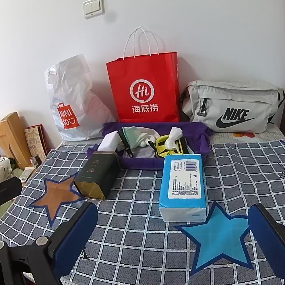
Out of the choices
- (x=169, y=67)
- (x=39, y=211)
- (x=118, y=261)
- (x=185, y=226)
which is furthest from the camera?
(x=169, y=67)

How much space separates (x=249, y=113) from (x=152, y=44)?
0.435m

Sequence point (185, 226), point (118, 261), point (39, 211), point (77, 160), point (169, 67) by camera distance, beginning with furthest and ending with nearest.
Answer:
1. point (77, 160)
2. point (169, 67)
3. point (39, 211)
4. point (185, 226)
5. point (118, 261)

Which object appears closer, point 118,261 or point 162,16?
point 118,261

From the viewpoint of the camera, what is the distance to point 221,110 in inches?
21.15

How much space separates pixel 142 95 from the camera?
0.599 metres

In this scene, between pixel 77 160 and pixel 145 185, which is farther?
pixel 77 160

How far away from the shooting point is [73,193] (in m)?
0.455

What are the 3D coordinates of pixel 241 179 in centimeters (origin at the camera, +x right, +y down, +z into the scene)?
(23.6, 8.9, 37.3)

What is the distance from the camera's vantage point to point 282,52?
476mm

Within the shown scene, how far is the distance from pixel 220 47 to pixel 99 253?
731 mm

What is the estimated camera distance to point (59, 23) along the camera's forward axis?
1.962 ft

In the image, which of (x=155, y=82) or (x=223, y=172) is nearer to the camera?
(x=223, y=172)

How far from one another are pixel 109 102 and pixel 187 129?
373 mm

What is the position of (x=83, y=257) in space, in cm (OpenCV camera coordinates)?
(-12.9, 22.6, 29.0)

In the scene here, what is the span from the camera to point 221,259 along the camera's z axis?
236 millimetres

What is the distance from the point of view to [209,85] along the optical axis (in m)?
0.533

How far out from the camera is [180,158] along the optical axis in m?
0.406

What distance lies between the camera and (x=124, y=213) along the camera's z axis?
0.377 meters

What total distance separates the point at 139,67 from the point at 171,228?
479 mm

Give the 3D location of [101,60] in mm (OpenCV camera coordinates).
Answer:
(-181, -336, 672)

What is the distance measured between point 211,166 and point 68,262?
1.440ft

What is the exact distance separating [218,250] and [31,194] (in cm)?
53.5
